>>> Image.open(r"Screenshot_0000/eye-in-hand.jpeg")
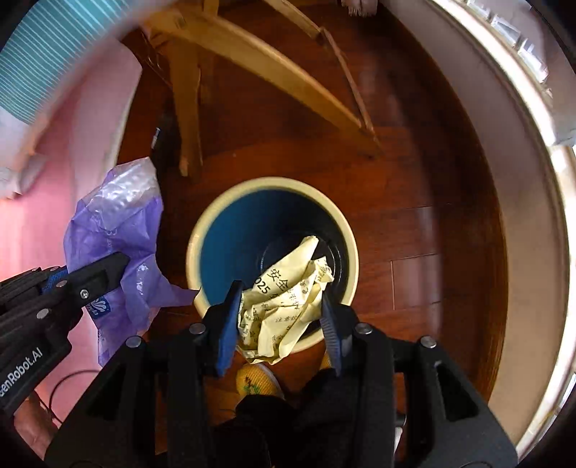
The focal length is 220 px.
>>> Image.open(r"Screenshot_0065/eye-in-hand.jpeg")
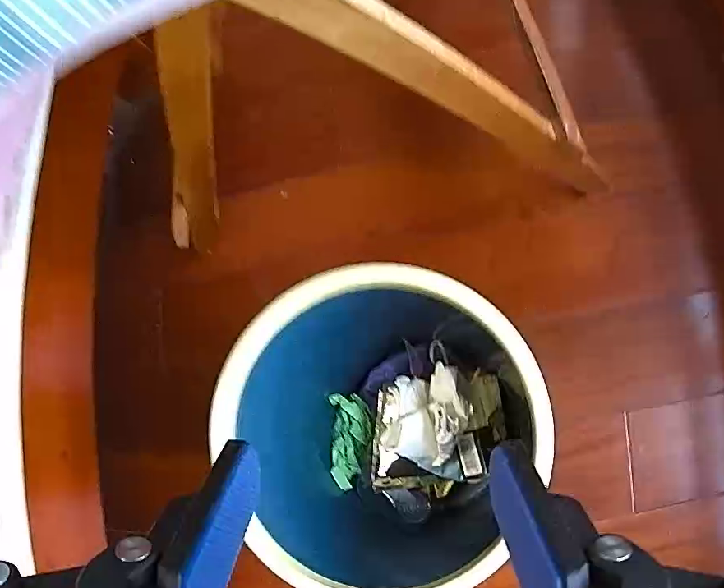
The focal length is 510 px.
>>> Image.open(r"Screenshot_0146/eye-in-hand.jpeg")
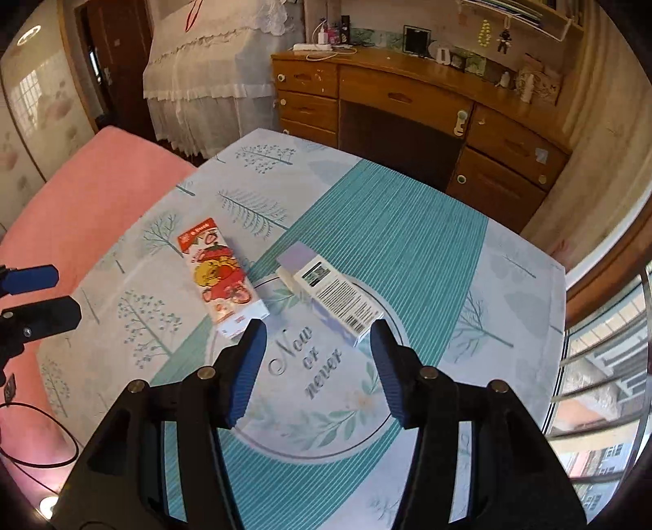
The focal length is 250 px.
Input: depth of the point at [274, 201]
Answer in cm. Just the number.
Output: 35.1
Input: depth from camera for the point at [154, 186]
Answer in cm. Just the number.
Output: 61.5
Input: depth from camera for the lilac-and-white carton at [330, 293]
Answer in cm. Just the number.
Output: 22.8
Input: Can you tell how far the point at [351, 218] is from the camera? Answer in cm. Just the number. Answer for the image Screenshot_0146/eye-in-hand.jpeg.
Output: 32.6
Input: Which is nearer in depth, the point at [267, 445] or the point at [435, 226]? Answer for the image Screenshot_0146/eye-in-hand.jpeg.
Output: point at [267, 445]
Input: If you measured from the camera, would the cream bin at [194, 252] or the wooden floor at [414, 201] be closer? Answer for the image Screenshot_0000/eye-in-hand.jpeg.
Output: cream bin
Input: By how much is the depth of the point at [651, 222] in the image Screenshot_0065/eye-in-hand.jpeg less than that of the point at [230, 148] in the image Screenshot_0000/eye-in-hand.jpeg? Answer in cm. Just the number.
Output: 8.6
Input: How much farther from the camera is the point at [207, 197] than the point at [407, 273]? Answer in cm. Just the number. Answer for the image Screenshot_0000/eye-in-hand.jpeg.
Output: 15.0
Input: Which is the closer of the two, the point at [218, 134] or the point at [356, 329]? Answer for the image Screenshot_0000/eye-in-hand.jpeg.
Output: point at [356, 329]
